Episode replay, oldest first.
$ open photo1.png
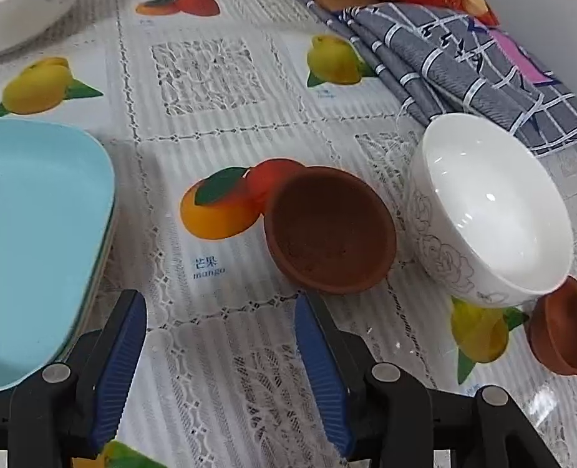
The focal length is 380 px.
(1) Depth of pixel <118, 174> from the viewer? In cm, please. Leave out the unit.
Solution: 20.7
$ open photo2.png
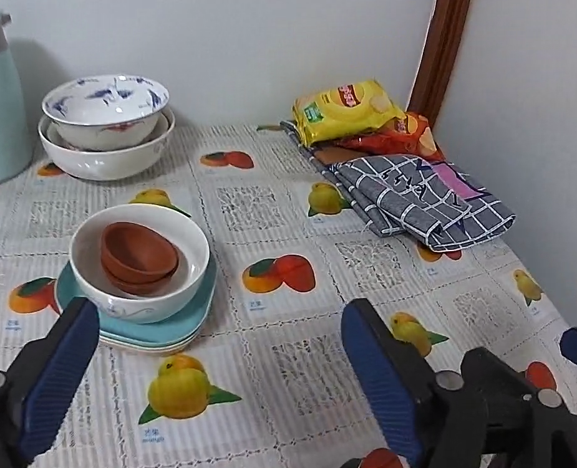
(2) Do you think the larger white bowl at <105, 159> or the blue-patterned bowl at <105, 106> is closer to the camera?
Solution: larger white bowl
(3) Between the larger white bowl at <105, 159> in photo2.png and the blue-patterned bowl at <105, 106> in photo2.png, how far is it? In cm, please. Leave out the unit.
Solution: 16.6
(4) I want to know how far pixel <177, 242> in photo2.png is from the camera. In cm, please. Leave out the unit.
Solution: 35.3
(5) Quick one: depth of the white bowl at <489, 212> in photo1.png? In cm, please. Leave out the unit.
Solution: 24.6
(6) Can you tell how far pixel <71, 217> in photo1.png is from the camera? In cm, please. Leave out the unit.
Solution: 17.0
